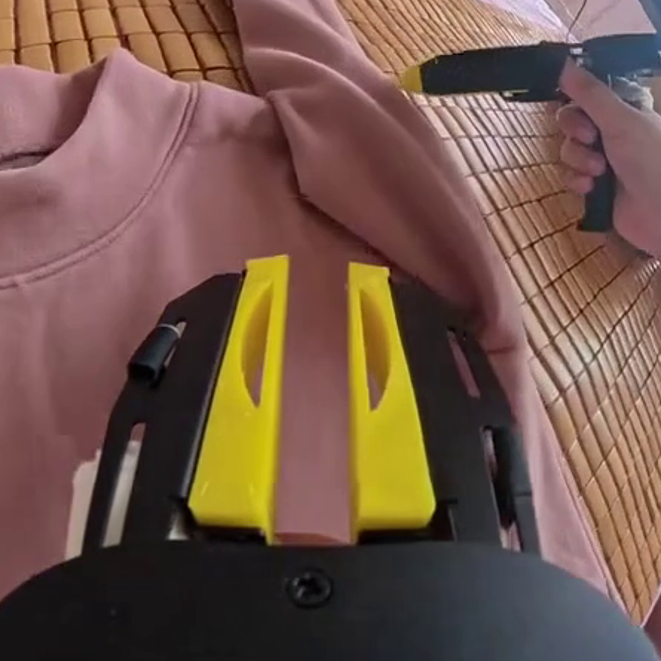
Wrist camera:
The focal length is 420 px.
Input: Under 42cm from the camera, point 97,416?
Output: Yes
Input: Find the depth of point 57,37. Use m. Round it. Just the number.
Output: 0.22
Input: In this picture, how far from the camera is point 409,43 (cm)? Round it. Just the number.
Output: 43
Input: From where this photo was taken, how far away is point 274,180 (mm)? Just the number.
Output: 257
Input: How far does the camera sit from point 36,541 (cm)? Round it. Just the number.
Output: 14
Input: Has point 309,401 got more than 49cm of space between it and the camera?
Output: No
